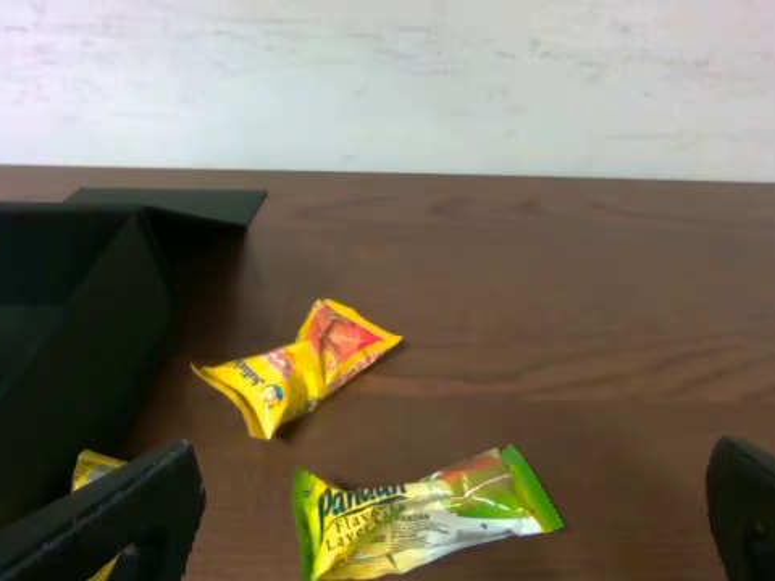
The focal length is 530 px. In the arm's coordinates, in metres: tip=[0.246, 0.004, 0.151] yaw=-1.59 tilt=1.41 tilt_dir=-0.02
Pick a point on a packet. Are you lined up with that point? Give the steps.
Packet: pixel (373, 531)
Going straight down, the gripper lands: below the picture
Offset right in the picture ≈ -0.030 m
Offset up in the picture ≈ 0.071 m
Picture right, in the arm's axes = (cos(yaw), sin(yaw)) = (cos(-1.59), sin(-1.59)) = (-0.019, -1.000)
Picture up, in the arm's axes = (-sin(yaw), cos(yaw)) = (1.000, -0.019)
Move = offset right × picture right + offset up × picture up = -0.030 × (-0.019, -1.000) + 0.071 × (1.000, -0.019) = (0.072, 0.029) m
Target = tip + move = (0.246, 0.004) + (0.072, 0.029) = (0.318, 0.033) m
Length of the move = √(0.072² + 0.029²) = 0.078 m
Lined up (within 0.02 m)? 0.078 ≥ 0.02, so no
